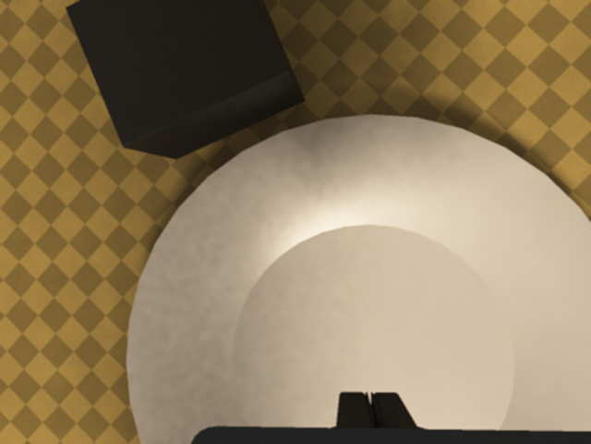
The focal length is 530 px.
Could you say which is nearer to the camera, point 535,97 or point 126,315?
point 535,97

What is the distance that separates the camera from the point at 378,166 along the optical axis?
234 millimetres

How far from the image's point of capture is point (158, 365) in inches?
9.84

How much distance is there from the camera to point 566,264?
0.224 meters

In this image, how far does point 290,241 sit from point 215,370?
72mm

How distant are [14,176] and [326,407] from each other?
0.641 ft

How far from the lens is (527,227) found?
0.226 metres

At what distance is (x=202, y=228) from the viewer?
244mm

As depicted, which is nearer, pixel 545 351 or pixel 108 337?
pixel 545 351

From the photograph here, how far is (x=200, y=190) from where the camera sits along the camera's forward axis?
0.241 m

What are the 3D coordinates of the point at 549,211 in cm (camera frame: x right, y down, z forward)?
(10.8, -0.4, 22.3)

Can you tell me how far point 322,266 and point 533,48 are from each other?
0.136 m

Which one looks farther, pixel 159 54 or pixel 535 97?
pixel 535 97

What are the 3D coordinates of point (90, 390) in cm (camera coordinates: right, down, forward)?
(-10.5, 8.6, 26.9)

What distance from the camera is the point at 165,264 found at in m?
0.246

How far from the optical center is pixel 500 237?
230 mm

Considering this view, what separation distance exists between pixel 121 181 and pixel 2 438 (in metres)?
0.151
